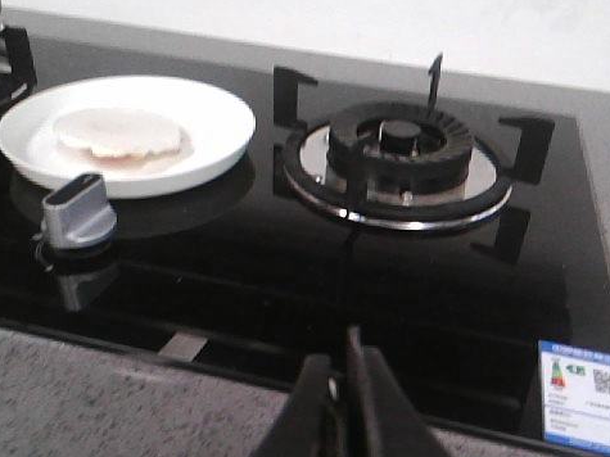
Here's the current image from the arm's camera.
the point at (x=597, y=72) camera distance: 27 inches
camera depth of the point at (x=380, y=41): 29 inches
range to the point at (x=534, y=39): 27 inches
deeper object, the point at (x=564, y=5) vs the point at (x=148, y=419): The point at (x=564, y=5)
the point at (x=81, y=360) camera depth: 12 inches
